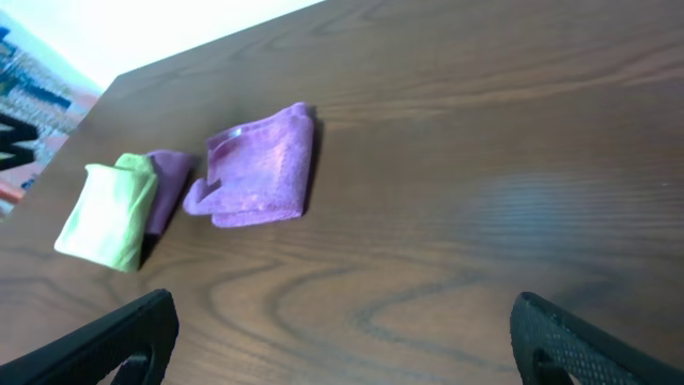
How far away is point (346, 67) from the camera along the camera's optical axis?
50.6 centimetres

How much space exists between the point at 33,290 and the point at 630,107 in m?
0.81

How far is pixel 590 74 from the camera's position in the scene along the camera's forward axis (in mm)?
322

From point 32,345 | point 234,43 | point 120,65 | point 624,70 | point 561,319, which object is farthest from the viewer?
point 120,65

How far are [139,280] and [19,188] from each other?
2.909 ft

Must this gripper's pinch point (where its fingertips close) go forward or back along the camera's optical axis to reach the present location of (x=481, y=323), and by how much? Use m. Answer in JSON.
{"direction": "forward", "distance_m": 0.155}

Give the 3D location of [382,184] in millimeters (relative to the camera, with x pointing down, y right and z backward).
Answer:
(-7, 45, -359)

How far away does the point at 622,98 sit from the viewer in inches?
11.61

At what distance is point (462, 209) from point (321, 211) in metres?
0.15

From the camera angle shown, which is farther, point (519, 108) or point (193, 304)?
point (193, 304)

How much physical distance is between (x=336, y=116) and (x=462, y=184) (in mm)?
202

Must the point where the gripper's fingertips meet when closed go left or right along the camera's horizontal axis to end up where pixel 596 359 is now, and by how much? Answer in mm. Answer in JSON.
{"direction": "right", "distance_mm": 47}

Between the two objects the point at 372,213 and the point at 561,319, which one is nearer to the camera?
the point at 561,319

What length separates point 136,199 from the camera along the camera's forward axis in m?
0.45

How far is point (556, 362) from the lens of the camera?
75 mm

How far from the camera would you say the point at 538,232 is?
0.874 feet

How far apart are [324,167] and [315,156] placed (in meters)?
0.03

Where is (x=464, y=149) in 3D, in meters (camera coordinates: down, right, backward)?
(-0.041, 0.122, -0.338)

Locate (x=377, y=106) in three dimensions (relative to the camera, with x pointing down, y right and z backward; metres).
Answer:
(-0.104, 0.048, -0.428)

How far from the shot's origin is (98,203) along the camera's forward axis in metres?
0.48

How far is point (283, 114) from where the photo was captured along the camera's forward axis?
0.46 m

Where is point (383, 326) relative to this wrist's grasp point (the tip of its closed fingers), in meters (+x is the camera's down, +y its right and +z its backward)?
(0.075, 0.036, -0.185)

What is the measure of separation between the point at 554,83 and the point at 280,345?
1.172 feet

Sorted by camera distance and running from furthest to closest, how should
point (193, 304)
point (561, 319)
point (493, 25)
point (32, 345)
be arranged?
point (32, 345)
point (493, 25)
point (193, 304)
point (561, 319)

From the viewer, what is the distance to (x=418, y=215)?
0.32 m

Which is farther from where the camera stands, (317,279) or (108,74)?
(108,74)

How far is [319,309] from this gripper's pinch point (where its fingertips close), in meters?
0.23
